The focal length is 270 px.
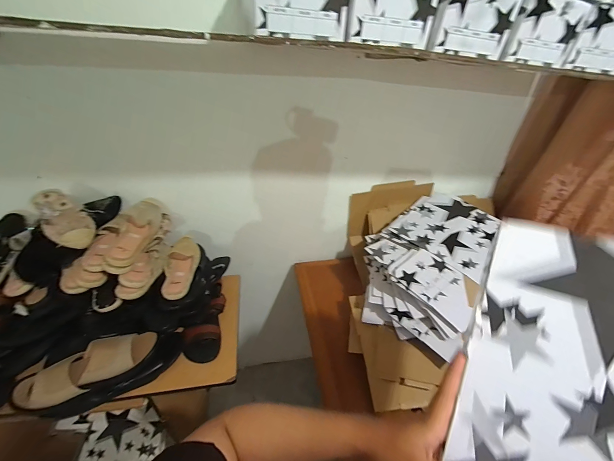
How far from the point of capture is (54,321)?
666 mm

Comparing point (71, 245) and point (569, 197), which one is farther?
point (569, 197)

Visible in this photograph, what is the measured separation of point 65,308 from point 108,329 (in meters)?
0.109

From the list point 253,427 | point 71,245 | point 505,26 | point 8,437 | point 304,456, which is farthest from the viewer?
point 8,437

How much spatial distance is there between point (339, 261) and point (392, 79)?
25.59 inches

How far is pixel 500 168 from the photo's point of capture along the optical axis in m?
0.995

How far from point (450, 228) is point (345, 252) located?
39.9cm

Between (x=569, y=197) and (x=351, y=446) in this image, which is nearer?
(x=351, y=446)

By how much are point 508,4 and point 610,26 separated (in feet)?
0.745

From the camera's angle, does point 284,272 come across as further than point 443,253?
Yes

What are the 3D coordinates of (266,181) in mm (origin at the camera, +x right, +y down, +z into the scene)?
(-132, -160, 895)

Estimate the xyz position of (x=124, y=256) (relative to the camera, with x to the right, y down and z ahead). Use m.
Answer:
(-0.429, 0.061, 0.644)

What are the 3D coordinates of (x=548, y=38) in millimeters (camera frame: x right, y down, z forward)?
(436, -346, 495)

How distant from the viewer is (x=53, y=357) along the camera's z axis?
685 mm

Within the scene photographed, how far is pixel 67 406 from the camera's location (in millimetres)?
614

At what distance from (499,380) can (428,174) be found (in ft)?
2.690

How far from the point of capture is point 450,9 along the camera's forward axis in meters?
0.436

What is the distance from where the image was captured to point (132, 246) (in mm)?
673

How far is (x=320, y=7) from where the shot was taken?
413mm

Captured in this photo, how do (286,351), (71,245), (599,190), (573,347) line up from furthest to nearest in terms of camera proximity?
(286,351) → (599,190) → (71,245) → (573,347)

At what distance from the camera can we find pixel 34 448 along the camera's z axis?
0.883 m

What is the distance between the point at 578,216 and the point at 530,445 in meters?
0.830

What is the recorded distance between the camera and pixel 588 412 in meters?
0.240
